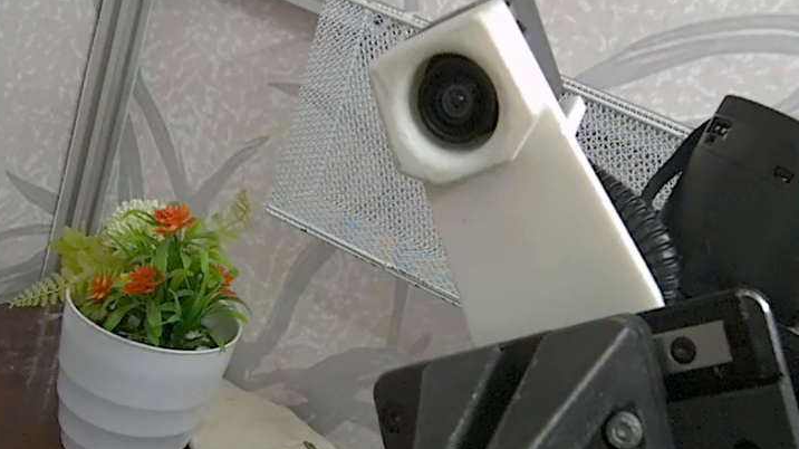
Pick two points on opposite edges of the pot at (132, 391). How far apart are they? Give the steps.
Physical span ≈ 10.8 cm
Edges: (57, 385), (208, 403)
Span in pixels = sqrt((208 - 57)^2 + (403 - 385)^2) = 152 px
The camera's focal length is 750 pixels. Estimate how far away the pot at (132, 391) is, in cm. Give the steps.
Distance from the camera = focal length * physical span / span in pixels = 750 * 10.8 / 152 = 53.3 cm
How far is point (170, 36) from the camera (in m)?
0.76
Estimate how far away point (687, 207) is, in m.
0.24
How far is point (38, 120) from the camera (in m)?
0.73
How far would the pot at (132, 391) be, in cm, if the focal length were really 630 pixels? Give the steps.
Distance from the camera = focal length * physical span / span in pixels = 630 * 10.8 / 152 = 44.8 cm
